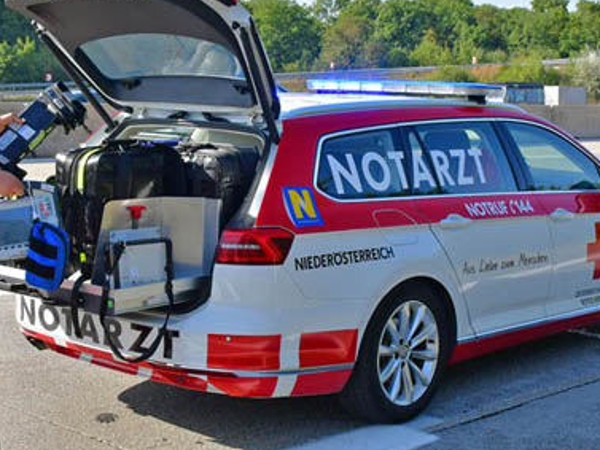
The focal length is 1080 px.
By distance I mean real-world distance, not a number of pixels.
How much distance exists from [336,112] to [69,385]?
7.25ft

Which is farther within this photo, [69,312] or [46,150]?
[46,150]

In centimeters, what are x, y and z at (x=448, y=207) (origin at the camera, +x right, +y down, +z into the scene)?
(80, -9, 578)

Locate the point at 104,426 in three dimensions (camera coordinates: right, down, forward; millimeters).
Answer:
(-987, 1019, 5442)

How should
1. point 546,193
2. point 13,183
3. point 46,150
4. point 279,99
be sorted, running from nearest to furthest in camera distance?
1. point 13,183
2. point 279,99
3. point 546,193
4. point 46,150

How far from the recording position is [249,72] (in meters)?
5.07

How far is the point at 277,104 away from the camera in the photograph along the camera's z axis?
17.4 feet

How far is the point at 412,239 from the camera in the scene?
5.50 m

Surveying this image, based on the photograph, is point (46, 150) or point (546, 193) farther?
point (46, 150)

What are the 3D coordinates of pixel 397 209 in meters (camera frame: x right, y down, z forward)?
(0.50, -0.08, 5.49)

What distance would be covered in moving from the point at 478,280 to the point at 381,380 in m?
0.91

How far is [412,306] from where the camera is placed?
18.1 ft

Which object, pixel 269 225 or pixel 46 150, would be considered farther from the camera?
pixel 46 150

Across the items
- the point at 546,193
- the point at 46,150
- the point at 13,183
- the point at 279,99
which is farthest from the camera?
the point at 46,150

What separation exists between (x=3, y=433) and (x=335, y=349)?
1.69 m

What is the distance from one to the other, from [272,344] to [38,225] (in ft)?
3.85

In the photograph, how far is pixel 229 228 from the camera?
502cm

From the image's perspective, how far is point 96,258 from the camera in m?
5.06

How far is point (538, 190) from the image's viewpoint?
649 centimetres

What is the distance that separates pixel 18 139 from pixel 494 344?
290cm

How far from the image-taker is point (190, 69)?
5722mm

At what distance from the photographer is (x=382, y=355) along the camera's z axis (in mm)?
5391

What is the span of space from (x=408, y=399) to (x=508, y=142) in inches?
70.4
